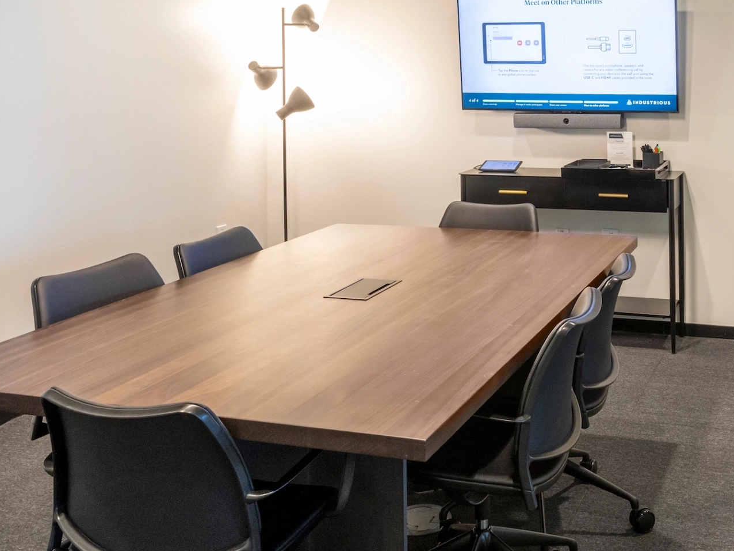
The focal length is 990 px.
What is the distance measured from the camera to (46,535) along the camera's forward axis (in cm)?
323

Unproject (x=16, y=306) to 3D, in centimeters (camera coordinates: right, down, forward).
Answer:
(-152, 13, 432)

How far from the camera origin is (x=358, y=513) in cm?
243

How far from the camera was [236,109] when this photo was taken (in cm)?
596

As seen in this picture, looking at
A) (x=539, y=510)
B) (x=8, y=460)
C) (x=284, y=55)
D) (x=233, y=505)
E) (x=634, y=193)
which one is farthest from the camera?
(x=284, y=55)

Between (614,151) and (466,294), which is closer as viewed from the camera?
(466,294)

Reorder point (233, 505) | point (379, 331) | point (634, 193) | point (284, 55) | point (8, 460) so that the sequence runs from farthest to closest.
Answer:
point (284, 55), point (634, 193), point (8, 460), point (379, 331), point (233, 505)

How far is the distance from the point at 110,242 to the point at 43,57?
99 centimetres

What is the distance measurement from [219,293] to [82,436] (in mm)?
1207

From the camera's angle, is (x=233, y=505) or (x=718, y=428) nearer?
(x=233, y=505)

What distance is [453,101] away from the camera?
5832mm

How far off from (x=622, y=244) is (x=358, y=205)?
247 centimetres

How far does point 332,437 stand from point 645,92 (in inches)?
153

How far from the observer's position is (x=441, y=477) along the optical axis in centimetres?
251

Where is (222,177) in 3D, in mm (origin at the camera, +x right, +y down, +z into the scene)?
(-857, -582, 5865)

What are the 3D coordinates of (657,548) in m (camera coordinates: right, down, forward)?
(0.89, 0.84, 3.06)

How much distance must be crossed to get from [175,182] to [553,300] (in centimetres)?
297

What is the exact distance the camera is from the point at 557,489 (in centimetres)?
351

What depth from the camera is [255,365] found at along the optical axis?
2.38m

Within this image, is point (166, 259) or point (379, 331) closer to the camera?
point (379, 331)

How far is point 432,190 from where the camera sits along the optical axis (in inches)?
235

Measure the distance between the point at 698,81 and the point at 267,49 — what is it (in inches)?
104

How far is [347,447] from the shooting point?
1.94m
